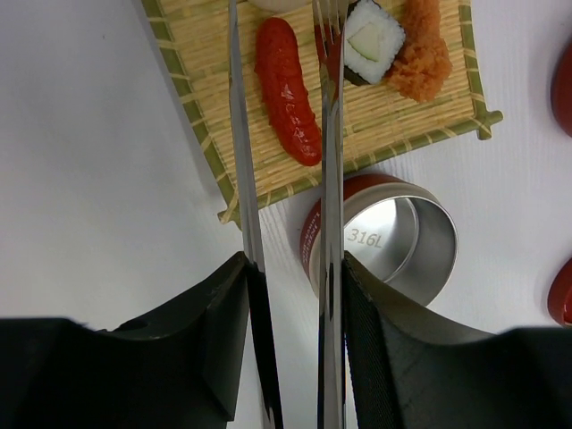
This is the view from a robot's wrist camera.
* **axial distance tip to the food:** 0.114 m.
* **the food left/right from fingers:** Left 0.004 m.
